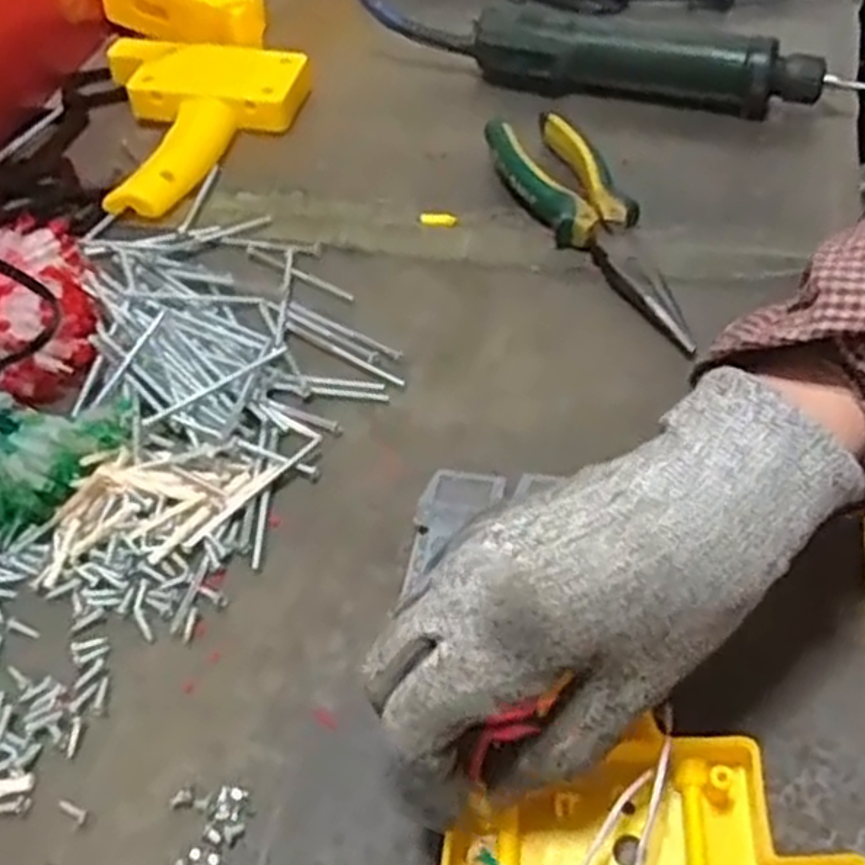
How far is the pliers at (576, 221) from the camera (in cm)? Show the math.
Edge pixels: (483, 132), (695, 345)
Real size parallel to the image plane ≈ 15.9 cm
Size in pixels = √((695 - 483)² + (345 - 132)²) = 301 px
Focal length ≈ 1010 px
Distance = focal length · real size / size in pixels = 1010 · 15.9 / 301 = 53.4 cm
